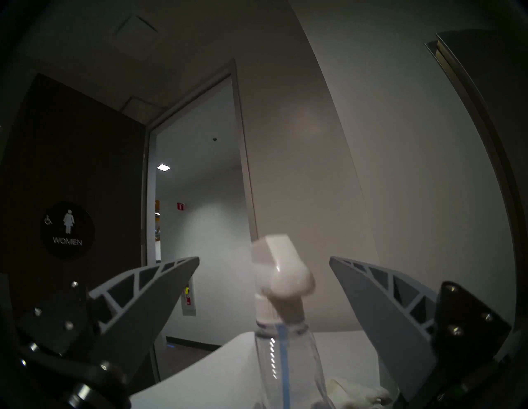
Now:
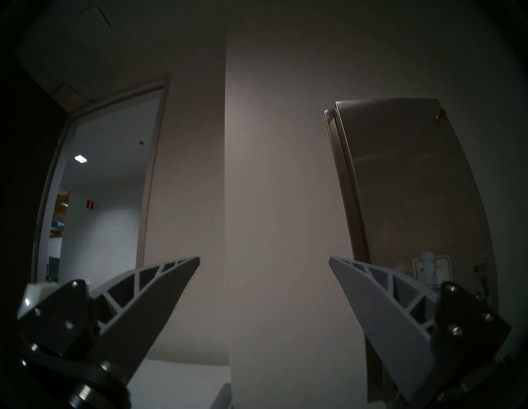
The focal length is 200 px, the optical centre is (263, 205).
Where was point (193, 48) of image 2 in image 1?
[247, 29]
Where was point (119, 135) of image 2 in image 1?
[194, 138]
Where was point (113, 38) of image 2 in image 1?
[165, 43]
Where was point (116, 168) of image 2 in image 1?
[197, 169]
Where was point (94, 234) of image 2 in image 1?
[189, 232]
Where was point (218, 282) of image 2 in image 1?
[341, 248]
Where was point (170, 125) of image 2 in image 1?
[251, 106]
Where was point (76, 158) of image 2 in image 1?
[159, 167]
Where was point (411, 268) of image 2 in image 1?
out of view
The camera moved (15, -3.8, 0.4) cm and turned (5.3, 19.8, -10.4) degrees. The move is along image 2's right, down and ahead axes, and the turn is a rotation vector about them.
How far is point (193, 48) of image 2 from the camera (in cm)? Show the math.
In image 1: (247, 29)
Lens distortion: too large to triangulate
Depth by eye: about 112.2 cm
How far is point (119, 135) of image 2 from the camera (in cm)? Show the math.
In image 1: (194, 138)
Lens distortion: too large to triangulate
Depth by eye: about 199.4 cm
